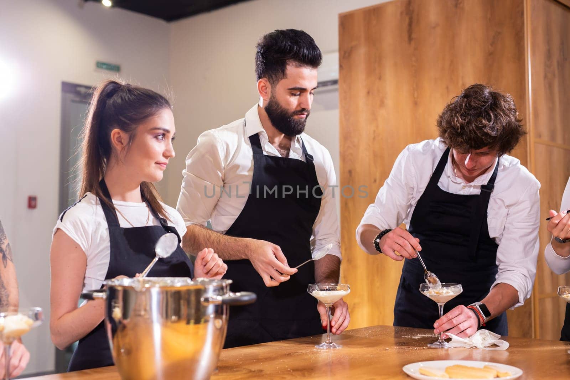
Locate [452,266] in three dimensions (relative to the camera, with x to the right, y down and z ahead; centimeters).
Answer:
(70, 32, 240)

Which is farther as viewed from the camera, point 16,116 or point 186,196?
point 16,116

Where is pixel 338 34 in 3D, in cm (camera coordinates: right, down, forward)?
(37, -108, 398)

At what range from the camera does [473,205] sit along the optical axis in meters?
2.36

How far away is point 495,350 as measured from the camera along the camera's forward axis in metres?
1.68

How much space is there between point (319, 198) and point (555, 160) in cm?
154

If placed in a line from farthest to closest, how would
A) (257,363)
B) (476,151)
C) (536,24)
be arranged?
1. (536,24)
2. (476,151)
3. (257,363)

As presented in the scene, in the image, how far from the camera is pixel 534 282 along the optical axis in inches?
116

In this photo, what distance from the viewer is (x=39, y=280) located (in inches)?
191

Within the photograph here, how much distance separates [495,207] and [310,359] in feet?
3.90

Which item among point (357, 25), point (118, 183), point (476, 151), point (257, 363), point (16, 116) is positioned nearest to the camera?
point (257, 363)

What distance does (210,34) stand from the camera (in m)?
5.68

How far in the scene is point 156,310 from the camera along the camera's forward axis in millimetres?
1059

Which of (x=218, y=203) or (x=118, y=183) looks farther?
(x=218, y=203)

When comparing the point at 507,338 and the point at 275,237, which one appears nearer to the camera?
the point at 507,338

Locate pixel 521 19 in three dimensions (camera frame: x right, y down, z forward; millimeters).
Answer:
(1250, -901, 3020)

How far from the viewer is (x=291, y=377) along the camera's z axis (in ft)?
4.44

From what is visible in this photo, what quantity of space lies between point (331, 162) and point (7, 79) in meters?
3.39

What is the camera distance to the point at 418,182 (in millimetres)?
2510

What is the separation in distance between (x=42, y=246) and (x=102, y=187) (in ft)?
11.3

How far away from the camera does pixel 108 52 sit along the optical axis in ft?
17.9

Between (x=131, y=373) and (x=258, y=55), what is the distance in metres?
1.72

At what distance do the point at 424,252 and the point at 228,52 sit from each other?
143 inches
